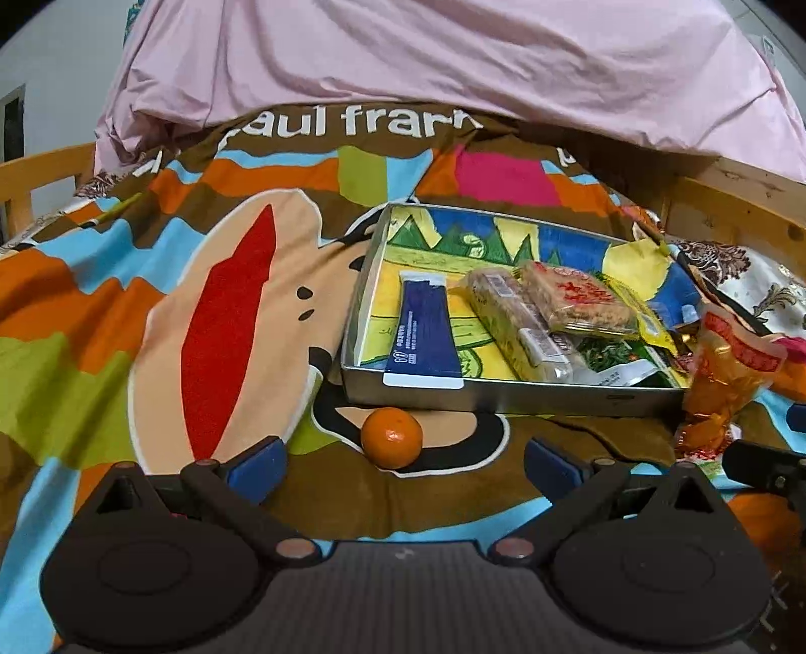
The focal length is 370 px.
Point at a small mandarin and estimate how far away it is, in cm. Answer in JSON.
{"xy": [390, 432], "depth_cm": 18.4}
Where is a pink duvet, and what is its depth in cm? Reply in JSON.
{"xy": [653, 82], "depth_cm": 40.7}
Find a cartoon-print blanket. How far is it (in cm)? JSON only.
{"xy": [166, 334], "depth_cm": 21.1}
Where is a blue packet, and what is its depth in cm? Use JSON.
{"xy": [423, 359], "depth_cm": 21.7}
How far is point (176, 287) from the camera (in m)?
0.238
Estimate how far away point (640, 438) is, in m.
0.204
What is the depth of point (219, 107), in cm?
52.8
